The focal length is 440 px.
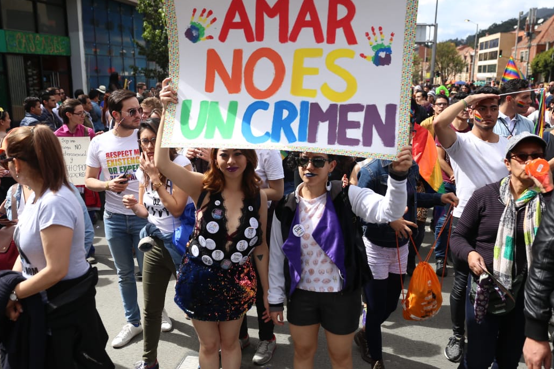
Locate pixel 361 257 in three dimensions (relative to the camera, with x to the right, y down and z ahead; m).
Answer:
(0.50, 0.43, 2.58)

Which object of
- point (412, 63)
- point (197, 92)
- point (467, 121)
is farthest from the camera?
point (467, 121)

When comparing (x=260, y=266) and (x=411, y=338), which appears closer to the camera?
(x=260, y=266)

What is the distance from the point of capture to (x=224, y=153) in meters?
2.57

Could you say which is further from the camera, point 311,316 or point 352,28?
point 311,316

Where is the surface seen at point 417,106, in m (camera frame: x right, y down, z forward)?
(2.94, -1.62, 9.11)

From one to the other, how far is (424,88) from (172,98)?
20.0 metres

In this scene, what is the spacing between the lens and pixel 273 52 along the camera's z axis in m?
2.33

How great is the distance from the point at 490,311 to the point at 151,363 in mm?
2397

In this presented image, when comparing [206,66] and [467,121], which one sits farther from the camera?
[467,121]

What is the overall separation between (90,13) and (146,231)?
1997 cm

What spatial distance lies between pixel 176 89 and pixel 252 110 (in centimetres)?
45

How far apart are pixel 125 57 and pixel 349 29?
23.7 metres

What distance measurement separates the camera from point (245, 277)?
2740 millimetres

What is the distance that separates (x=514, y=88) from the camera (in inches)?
178

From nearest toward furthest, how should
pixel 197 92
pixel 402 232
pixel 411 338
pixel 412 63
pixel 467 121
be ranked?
pixel 412 63 < pixel 197 92 < pixel 402 232 < pixel 411 338 < pixel 467 121

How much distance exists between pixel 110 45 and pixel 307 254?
22.4 m

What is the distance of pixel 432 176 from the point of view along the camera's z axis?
3.65 meters

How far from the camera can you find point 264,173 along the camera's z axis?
345cm

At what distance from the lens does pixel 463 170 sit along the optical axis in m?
3.41

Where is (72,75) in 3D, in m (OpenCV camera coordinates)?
(-8.74, -4.68, 18.89)

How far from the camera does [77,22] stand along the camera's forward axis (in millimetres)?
18331

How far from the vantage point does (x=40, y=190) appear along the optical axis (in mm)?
2339
